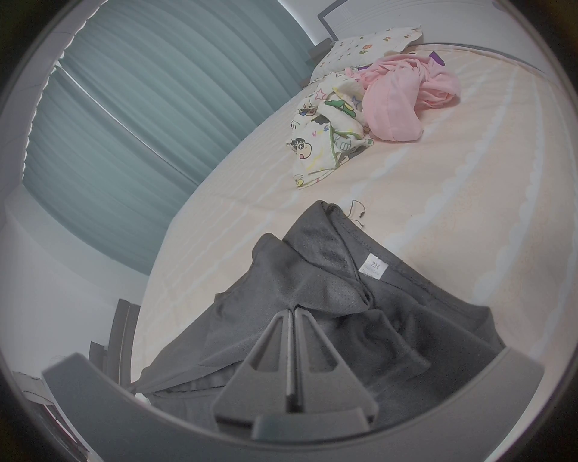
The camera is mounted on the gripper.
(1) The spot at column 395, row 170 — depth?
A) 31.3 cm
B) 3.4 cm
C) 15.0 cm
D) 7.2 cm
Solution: C
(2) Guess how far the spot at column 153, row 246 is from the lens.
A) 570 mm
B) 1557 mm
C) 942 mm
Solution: B
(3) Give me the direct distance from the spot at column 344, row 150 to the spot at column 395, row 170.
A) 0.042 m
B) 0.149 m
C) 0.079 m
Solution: C
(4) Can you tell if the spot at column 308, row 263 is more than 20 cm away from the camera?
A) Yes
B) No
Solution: B
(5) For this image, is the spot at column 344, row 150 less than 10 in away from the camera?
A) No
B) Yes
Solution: B
